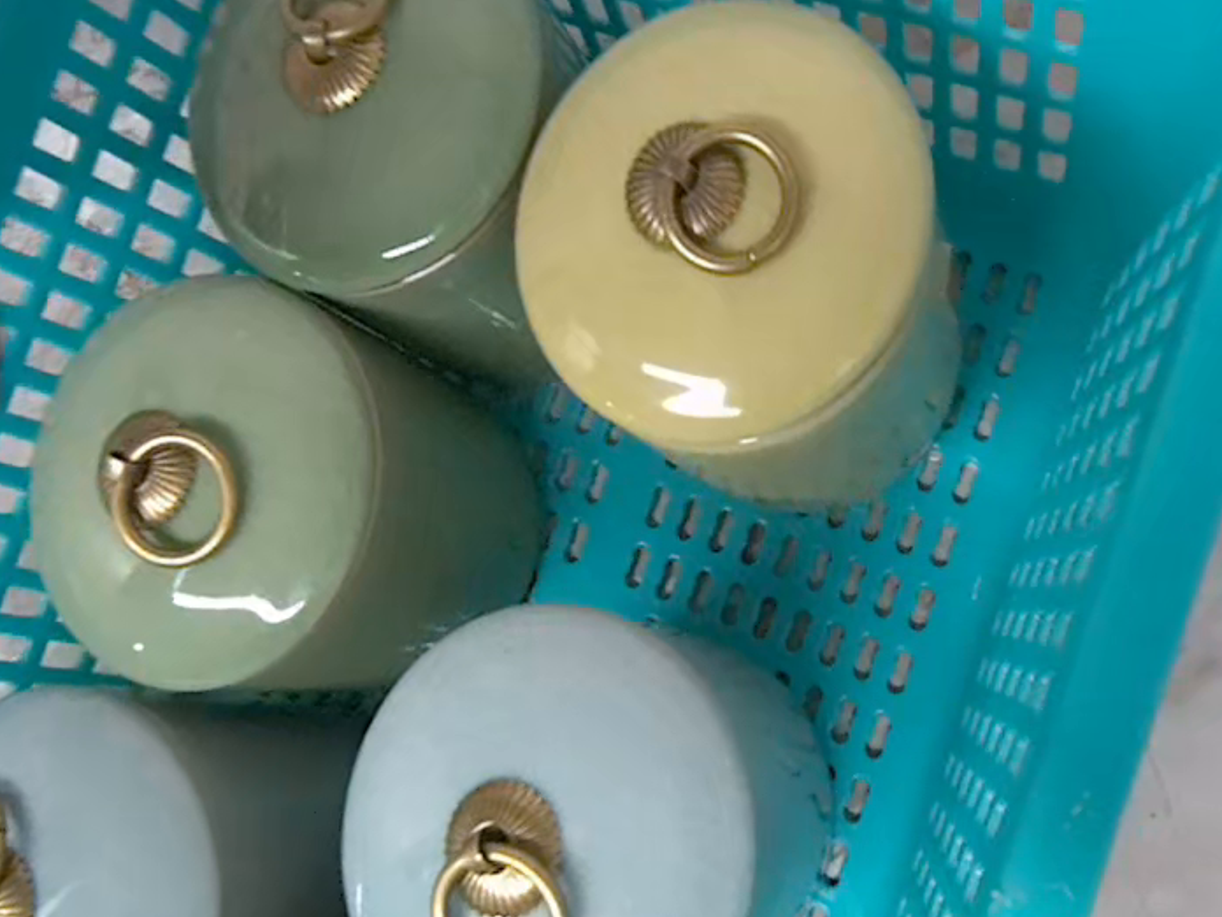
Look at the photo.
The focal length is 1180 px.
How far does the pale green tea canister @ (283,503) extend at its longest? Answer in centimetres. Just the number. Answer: 10.6
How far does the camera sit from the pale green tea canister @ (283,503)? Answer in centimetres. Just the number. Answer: 22.6
